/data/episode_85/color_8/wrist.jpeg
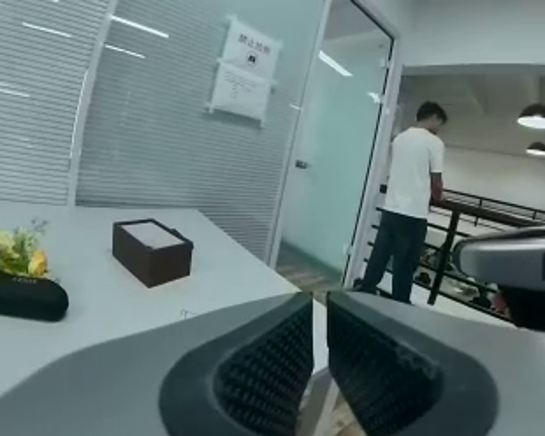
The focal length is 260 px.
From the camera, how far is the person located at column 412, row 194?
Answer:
Around 1.78 m.
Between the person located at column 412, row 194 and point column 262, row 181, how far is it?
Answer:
Around 1.10 m.
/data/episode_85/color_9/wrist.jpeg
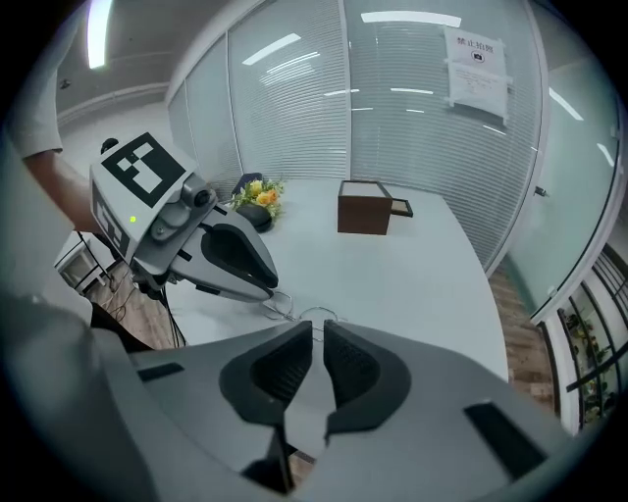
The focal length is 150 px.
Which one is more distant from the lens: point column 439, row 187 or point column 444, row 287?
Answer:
Point column 439, row 187.
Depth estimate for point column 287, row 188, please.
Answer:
Around 0.80 m.
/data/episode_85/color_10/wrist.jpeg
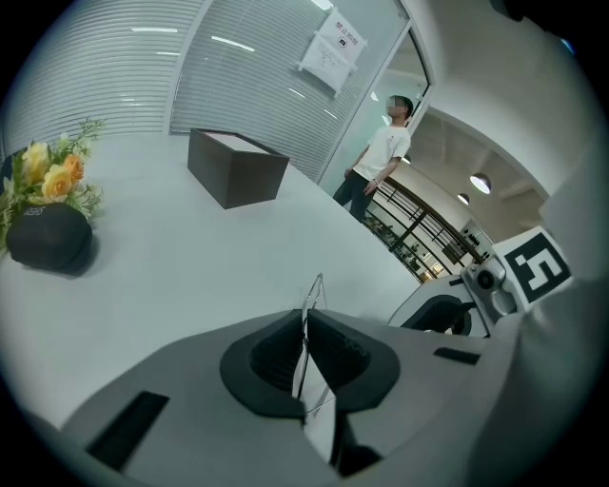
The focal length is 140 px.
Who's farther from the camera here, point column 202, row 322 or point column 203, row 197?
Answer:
Point column 203, row 197.
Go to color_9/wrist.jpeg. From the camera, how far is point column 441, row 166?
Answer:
Around 0.59 m.
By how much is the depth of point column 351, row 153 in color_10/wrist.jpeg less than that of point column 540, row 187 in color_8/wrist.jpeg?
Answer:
1.36 m.
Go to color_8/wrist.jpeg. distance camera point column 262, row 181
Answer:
Around 1.57 m.
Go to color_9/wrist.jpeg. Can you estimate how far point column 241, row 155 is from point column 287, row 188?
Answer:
Around 0.89 m.
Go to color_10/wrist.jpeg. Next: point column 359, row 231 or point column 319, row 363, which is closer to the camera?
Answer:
Point column 319, row 363.
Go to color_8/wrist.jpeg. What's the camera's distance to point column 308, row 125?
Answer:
Around 1.78 m.
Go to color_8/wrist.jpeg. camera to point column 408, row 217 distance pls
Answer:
Around 1.81 m.
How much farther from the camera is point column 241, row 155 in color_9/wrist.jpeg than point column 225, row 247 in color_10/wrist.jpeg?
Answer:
1.03 m.
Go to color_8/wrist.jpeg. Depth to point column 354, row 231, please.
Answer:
Around 2.50 m.
